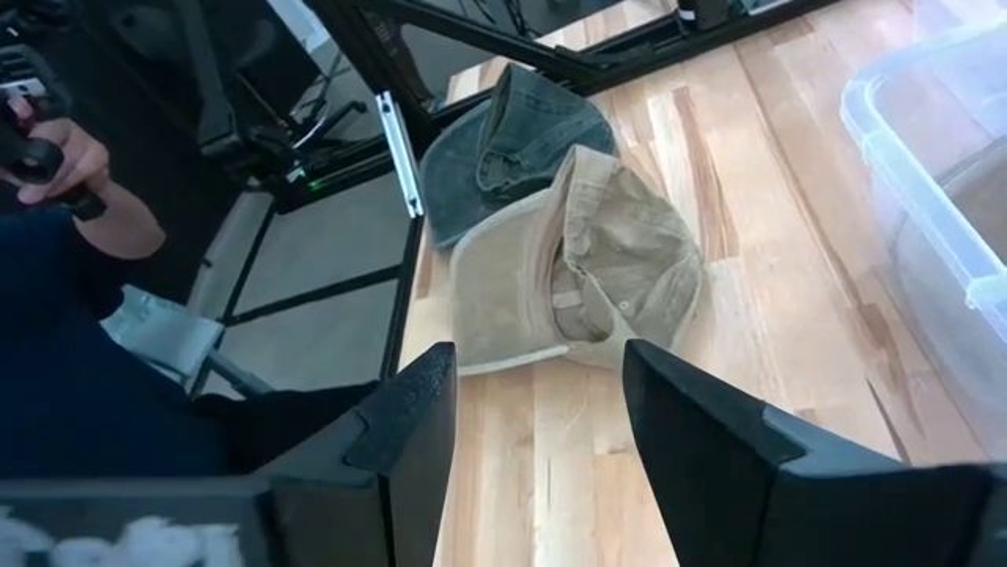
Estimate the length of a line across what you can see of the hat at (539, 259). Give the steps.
Physical size ~ 21.1 cm
Edge pixels: (452, 263), (698, 254)
Apparent size = sqrt((698 - 452)**2 + (263 - 254)**2) = 246 px
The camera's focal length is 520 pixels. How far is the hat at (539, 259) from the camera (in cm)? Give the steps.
Depth = focal length * physical size / apparent size = 520 * 21.1 / 246 = 44.6 cm
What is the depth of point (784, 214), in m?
0.403
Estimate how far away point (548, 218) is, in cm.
42.5
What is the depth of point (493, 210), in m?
0.548
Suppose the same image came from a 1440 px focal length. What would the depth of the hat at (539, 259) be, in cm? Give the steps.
Depth = focal length * physical size / apparent size = 1440 * 21.1 / 246 = 123.5 cm
